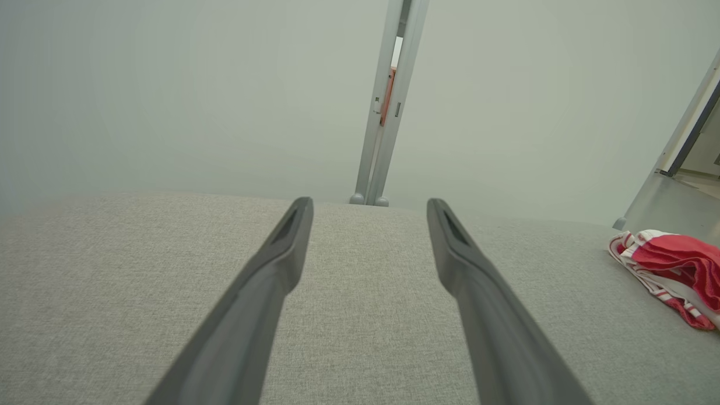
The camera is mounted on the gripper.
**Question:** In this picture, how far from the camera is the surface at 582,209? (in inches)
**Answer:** 37.7 in

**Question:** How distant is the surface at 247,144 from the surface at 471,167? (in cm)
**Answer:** 61.1 cm

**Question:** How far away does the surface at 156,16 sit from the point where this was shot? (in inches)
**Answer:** 21.2 in

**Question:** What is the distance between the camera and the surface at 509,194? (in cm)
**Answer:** 87.8 cm

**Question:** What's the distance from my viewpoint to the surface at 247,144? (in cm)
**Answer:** 68.9 cm

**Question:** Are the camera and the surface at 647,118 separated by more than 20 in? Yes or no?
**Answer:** Yes

